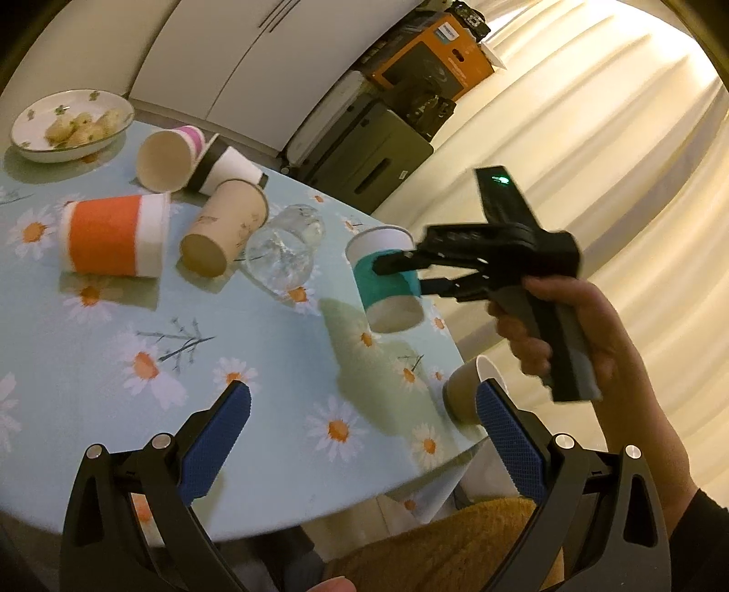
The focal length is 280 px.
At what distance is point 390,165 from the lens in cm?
116.3

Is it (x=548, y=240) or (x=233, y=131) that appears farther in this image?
(x=233, y=131)

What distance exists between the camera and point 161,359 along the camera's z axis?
0.539 ft

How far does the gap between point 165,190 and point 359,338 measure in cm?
29.3

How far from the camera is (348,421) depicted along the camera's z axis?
25.4cm

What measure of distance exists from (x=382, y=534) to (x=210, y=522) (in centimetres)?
68.6

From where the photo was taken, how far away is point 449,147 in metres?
1.122

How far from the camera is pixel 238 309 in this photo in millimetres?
243

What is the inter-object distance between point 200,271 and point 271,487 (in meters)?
0.194

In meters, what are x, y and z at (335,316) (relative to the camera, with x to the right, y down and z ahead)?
(-0.037, 0.014, 0.333)

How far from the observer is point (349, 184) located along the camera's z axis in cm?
119.5

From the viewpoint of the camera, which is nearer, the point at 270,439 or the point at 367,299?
the point at 270,439

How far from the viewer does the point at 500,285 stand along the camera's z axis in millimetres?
214

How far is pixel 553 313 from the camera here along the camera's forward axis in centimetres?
18.3

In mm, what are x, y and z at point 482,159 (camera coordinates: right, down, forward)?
(496, -620, 1015)

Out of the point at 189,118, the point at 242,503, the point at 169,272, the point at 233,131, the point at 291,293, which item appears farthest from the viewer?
the point at 233,131

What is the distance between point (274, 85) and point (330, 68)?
29.8 cm

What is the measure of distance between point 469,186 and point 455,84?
1.965ft

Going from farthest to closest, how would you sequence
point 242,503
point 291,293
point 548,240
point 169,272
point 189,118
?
1. point 189,118
2. point 291,293
3. point 169,272
4. point 548,240
5. point 242,503

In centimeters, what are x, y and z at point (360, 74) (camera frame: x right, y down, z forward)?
(-3.0, -115.2, 106.0)

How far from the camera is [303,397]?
0.778 ft

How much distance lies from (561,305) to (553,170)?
0.939m

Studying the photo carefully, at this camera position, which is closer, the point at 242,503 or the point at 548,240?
the point at 242,503
